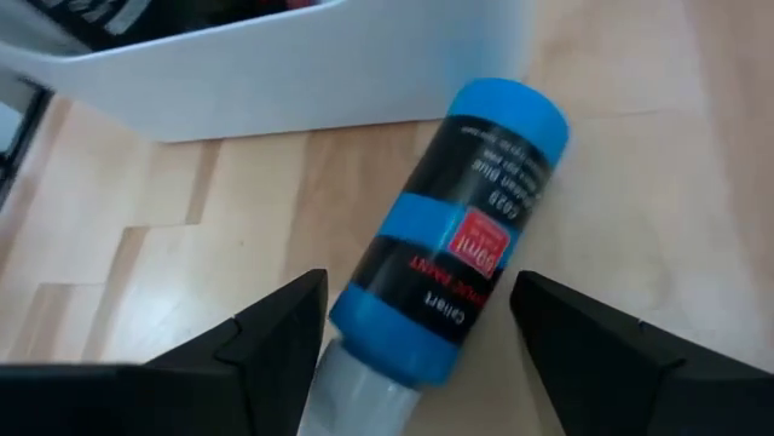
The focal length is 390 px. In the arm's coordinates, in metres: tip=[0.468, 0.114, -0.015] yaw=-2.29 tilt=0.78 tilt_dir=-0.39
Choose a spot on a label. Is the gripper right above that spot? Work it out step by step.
Label: at (481, 173)
Spot straight below the gripper: (426, 285)
Gap right in the image ≈ 0.019 m
Gap up in the image ≈ 0.022 m
Image right, in the arm's axes = (cos(yaw), sin(yaw)) = (cos(-2.29), sin(-2.29)) = (-0.659, -0.752)
Image up, in the arm's axes = (-sin(yaw), cos(yaw)) = (0.752, -0.659)
Move = gap right × image right + gap up × image up = 0.019 × (-0.659, -0.752) + 0.022 × (0.752, -0.659) = (0.004, -0.029) m
New position = tip + move = (0.468, 0.114) + (0.004, -0.029) = (0.472, 0.085) m
Length of the move = √(0.004² + (-0.029)²) = 0.029 m
Lined up (within 0.02 m)? 0.029 ≥ 0.02, so no
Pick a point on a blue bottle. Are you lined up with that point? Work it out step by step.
Blue bottle: at (409, 303)
Spot straight below the gripper: (426, 285)
Gap right in the image ≈ 0.000 m
Gap up in the image ≈ -0.008 m
Image right, in the arm's axes = (cos(yaw), sin(yaw)) = (cos(-2.29), sin(-2.29)) = (-0.659, -0.752)
Image up, in the arm's axes = (-sin(yaw), cos(yaw)) = (0.752, -0.659)
Move = gap right × image right + gap up × image up = 0.000 × (-0.659, -0.752) + (-0.008) × (0.752, -0.659) = (-0.006, 0.005) m
New position = tip + move = (0.468, 0.114) + (-0.006, 0.005) = (0.462, 0.119) m
Length of the move = √((-0.006)² + 0.005²) = 0.008 m
Lined up (within 0.02 m)? 0.008 < 0.02, so yes
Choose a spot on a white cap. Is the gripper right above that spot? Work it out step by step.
White cap: at (360, 405)
Spot straight below the gripper: (426, 285)
Gap right in the image ≈ -0.013 m
Gap up in the image ≈ -0.030 m
Image right, in the arm's axes = (cos(yaw), sin(yaw)) = (cos(-2.29), sin(-2.29)) = (-0.659, -0.752)
Image up, in the arm's axes = (-sin(yaw), cos(yaw)) = (0.752, -0.659)
Move = gap right × image right + gap up × image up = -0.013 × (-0.659, -0.752) + (-0.030) × (0.752, -0.659) = (-0.014, 0.030) m
New position = tip + move = (0.468, 0.114) + (-0.014, 0.030) = (0.454, 0.144) m
Length of the move = √((-0.014)² + 0.030²) = 0.033 m
Lined up (within 0.02 m)? 0.033 ≥ 0.02, so no
